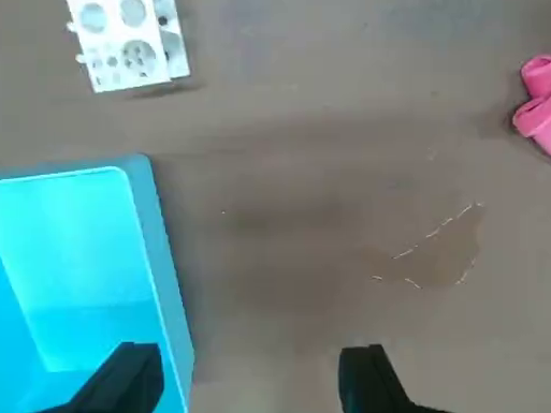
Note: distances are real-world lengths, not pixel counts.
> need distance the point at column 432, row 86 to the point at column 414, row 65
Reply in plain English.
Roughly 3.1 cm.
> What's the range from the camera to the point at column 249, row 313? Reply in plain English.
That's 56.5 cm.
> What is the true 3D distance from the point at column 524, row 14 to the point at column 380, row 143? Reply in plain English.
~19.6 cm
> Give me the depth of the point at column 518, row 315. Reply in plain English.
Its depth is about 56.6 cm.
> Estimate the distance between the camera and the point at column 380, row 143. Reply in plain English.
48.6 cm or so.
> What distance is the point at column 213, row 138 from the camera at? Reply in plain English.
I'd estimate 48.4 cm.
